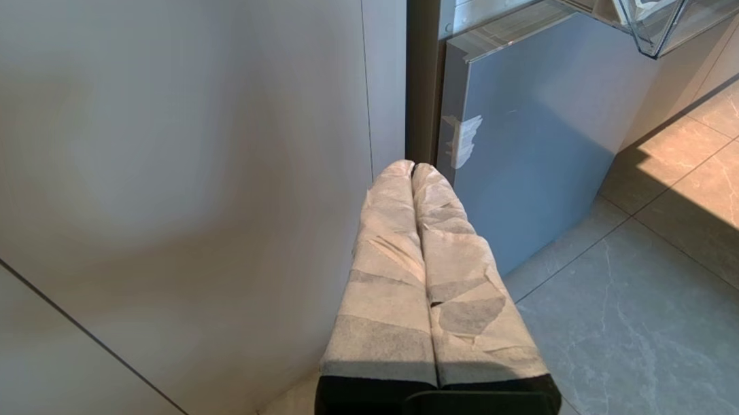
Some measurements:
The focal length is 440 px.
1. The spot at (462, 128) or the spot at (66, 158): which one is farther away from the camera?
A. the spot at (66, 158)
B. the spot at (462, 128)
B. the spot at (462, 128)
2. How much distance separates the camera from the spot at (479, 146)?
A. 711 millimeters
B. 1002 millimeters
A. 711 millimeters
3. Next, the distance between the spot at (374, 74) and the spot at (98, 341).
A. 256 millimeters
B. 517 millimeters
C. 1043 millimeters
B. 517 millimeters
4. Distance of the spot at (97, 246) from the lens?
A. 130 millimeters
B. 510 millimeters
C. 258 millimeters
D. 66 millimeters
B. 510 millimeters
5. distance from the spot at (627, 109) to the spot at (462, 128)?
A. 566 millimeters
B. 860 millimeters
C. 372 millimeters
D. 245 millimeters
A. 566 millimeters
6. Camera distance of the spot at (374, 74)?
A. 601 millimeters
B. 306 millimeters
A. 601 millimeters
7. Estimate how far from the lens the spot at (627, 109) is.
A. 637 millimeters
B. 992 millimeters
B. 992 millimeters
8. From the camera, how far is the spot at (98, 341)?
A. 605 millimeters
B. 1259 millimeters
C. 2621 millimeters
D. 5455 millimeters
A. 605 millimeters
